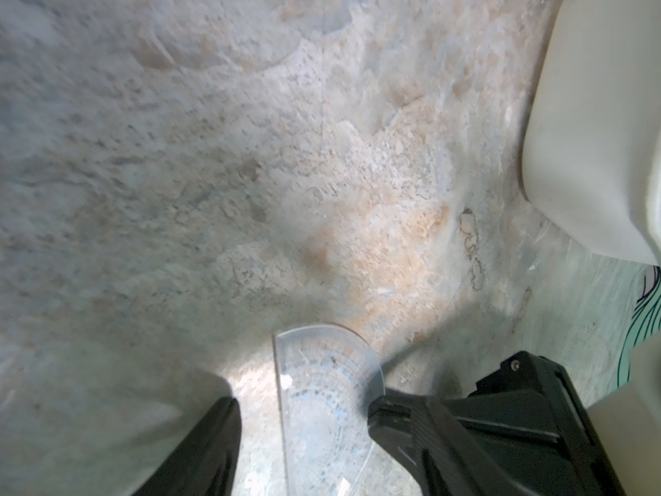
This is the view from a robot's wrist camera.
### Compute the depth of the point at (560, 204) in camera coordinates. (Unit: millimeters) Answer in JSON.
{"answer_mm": 177}

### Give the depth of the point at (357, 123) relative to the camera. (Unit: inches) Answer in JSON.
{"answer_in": 4.2}

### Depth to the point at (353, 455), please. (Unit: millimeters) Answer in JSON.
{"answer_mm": 138}

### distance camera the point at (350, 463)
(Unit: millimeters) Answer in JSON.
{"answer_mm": 138}

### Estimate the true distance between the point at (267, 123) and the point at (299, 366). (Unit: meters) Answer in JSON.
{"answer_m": 0.084}

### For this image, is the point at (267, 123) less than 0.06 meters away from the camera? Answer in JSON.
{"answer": false}

